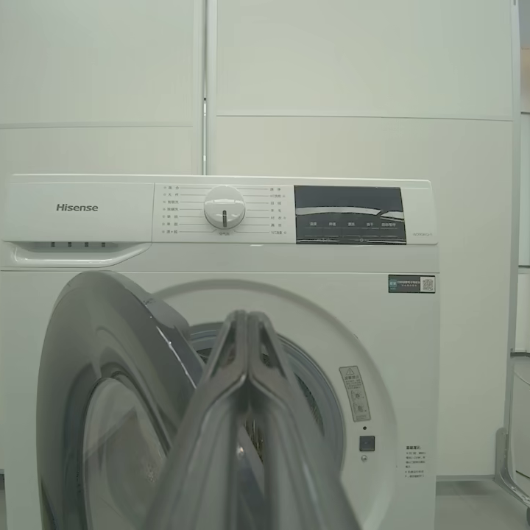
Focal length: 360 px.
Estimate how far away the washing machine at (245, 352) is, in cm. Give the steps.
True size ~ 56.2 cm
Edges: (2, 352), (438, 352)
Size in the image = 438 - 2 = 436 px
Distance from the camera = focal length * true size / size in the image = 360 * 56.2 / 436 = 46.4 cm
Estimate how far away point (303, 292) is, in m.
0.460
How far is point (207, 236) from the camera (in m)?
0.462
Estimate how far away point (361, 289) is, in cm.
46.4
